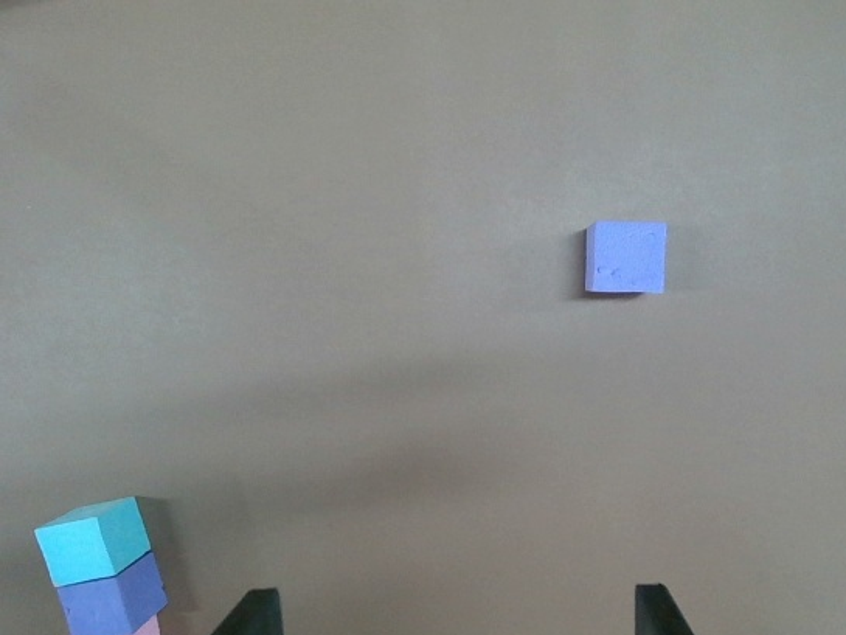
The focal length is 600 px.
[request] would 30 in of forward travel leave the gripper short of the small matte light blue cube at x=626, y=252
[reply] no
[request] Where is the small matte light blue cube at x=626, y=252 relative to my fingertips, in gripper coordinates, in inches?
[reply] right: 4.7, up: 4.8 and forward: 14.2
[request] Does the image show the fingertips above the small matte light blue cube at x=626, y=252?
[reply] no
